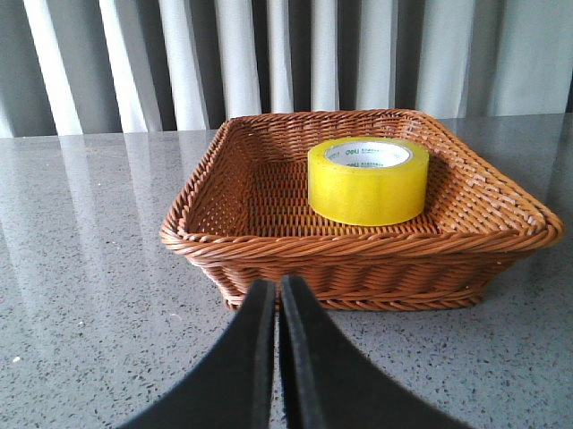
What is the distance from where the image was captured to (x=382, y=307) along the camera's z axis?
29.0cm

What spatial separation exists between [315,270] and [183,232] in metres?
0.086

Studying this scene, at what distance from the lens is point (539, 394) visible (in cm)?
23.0

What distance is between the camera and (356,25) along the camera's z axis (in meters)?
0.721

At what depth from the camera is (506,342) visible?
26.5 centimetres

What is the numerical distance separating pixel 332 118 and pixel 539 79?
0.434 meters

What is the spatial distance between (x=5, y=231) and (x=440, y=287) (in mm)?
405

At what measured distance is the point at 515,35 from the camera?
28.67 inches

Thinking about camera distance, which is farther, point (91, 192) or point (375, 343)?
point (91, 192)

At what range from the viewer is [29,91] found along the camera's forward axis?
782mm

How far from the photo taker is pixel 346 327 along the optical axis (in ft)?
0.931

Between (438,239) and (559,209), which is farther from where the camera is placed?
(559,209)

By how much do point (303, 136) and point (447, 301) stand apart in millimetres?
309

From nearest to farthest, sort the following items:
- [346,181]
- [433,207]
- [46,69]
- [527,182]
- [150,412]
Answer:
[150,412] < [346,181] < [433,207] < [527,182] < [46,69]

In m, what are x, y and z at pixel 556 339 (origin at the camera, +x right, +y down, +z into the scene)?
(0.162, 0.087, 0.266)

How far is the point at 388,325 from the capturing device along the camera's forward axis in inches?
11.16

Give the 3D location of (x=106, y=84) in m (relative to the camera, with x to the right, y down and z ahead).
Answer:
(-0.316, -0.194, 0.776)

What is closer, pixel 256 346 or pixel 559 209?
pixel 256 346

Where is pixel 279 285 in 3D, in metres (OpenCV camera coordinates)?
(-0.005, 0.057, 0.275)

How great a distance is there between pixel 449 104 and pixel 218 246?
63.3 cm

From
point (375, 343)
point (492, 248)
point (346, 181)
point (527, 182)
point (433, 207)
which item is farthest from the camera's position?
point (527, 182)

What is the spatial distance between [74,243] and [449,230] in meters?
0.332

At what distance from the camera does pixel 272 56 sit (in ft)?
2.424
